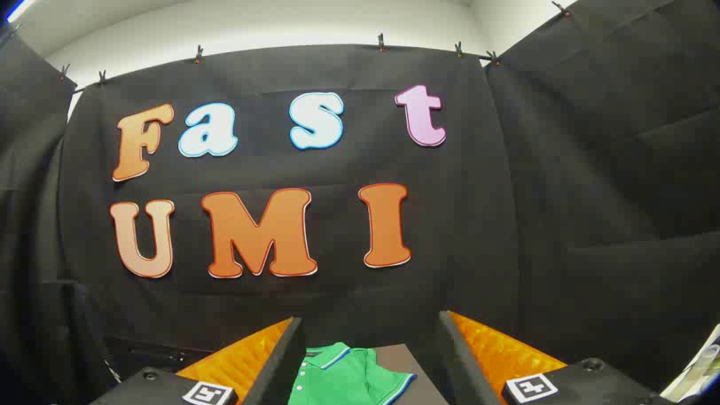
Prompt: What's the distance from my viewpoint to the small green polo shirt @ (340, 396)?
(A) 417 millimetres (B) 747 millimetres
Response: (A) 417 millimetres

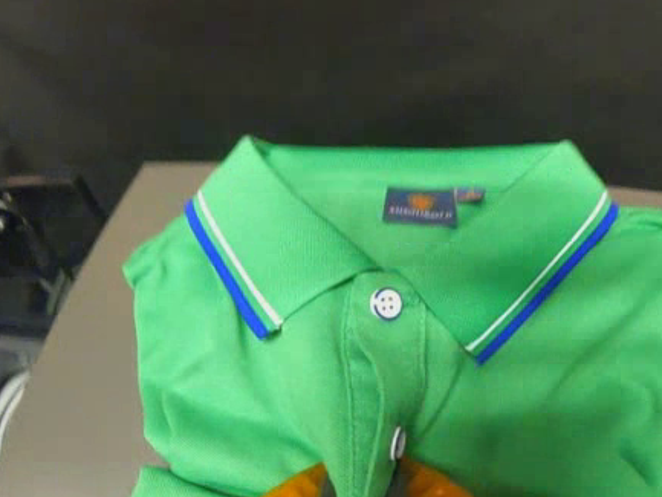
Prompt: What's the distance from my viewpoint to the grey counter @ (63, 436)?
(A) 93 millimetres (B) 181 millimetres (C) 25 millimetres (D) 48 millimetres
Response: (B) 181 millimetres

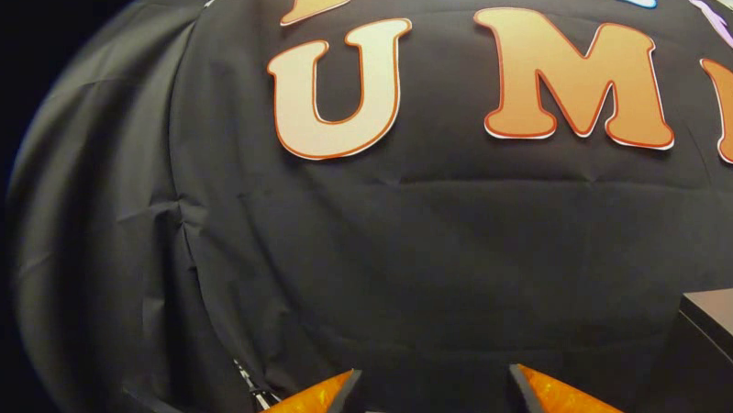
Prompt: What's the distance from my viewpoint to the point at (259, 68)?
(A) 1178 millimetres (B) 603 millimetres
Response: (B) 603 millimetres

